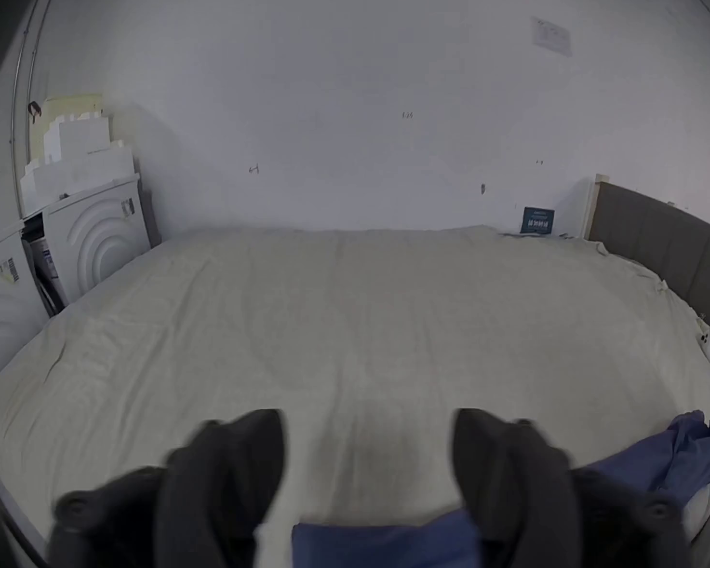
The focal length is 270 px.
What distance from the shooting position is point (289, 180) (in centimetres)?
109.5

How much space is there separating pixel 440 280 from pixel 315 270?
326mm

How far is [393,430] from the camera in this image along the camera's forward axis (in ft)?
1.024

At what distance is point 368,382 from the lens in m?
0.385

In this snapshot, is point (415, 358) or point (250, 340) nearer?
point (415, 358)

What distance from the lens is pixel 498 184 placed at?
103.4 centimetres

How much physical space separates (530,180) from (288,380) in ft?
4.074

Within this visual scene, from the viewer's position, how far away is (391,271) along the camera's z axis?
708 millimetres

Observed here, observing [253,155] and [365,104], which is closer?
[365,104]

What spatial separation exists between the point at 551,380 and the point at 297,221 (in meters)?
1.093

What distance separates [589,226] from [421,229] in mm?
855

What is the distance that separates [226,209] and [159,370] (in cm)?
95.9

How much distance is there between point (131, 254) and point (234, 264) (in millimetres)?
709

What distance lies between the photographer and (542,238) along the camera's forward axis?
3.160ft

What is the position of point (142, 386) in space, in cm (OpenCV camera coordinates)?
(-36.1, 17.0, 35.2)

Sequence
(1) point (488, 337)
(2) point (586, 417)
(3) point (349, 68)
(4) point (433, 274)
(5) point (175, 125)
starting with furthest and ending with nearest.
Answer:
1. (5) point (175, 125)
2. (3) point (349, 68)
3. (4) point (433, 274)
4. (1) point (488, 337)
5. (2) point (586, 417)

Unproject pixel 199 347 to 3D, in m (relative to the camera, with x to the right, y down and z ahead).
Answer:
(-0.290, 0.116, 0.447)

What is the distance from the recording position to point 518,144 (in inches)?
37.07

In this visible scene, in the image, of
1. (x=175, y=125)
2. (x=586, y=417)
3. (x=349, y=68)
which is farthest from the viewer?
(x=175, y=125)

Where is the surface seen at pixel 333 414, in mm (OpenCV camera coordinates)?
(-30, 174, 336)

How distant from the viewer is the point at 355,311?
54.6 cm

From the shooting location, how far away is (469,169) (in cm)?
102.1

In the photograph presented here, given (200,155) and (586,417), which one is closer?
(586,417)
